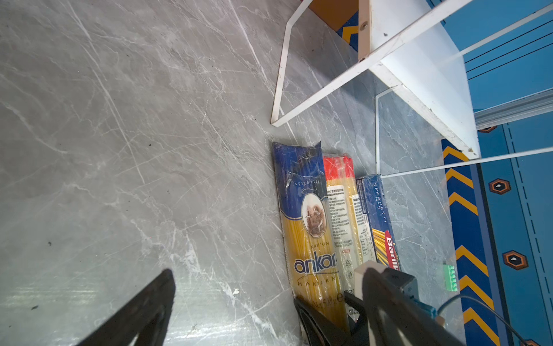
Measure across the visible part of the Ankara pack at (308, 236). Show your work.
Physical size ≈ 6.9 cm
Endpoints: (284, 240), (331, 233)
Apparent size = √((331 − 284)² + (240 − 233)²) = 48 px
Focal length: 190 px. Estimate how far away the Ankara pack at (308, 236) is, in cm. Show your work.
Distance = focal length × physical size / apparent size = 190 × 6.9 / 48 = 27.3 cm
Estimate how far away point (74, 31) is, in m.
0.195
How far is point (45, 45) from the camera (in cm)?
18.2
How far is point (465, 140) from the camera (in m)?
0.273
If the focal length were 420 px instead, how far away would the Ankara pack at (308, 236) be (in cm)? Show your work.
Distance = focal length × physical size / apparent size = 420 × 6.9 / 48 = 60.4 cm
